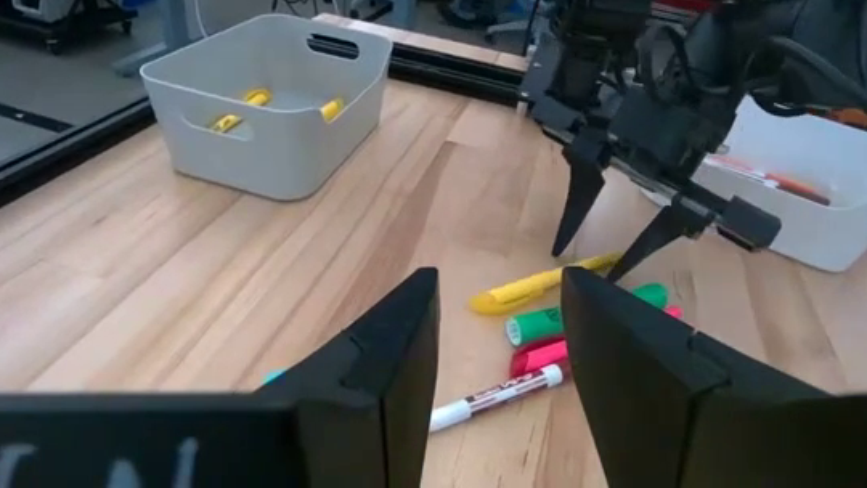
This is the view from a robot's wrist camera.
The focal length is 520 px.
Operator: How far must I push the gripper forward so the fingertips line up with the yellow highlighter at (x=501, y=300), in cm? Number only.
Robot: 20.2
